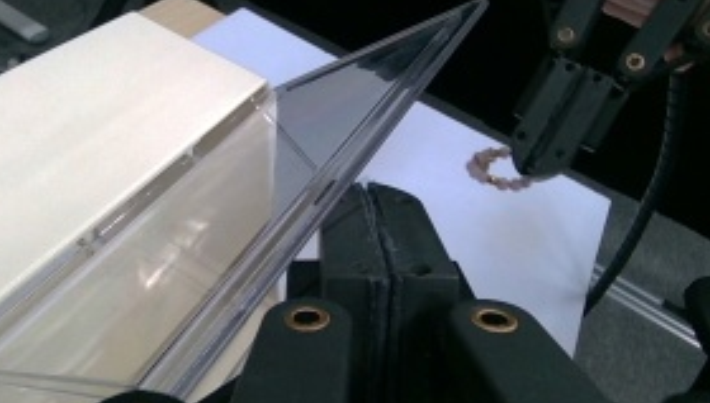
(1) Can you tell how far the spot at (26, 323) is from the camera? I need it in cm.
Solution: 13.2 cm.
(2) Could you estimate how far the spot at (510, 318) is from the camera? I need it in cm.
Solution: 7.4 cm.
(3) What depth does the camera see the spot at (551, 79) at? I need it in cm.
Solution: 18.7 cm.
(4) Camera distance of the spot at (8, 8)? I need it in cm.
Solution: 162.6 cm.
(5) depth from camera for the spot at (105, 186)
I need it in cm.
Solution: 14.8 cm.
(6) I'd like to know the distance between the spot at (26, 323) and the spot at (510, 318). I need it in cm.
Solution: 11.8 cm.
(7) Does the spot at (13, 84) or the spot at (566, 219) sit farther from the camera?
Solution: The spot at (566, 219).
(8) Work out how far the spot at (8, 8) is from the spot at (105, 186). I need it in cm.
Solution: 188.5 cm.
